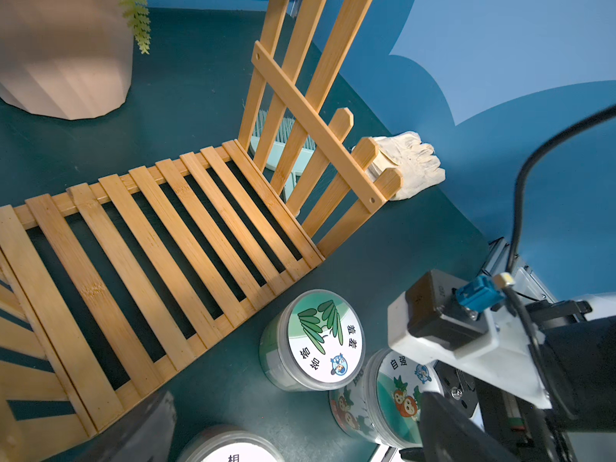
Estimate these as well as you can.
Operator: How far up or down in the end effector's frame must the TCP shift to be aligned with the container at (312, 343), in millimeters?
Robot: 78 millimeters down
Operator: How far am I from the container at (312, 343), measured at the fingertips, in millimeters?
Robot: Roughly 130 millimeters
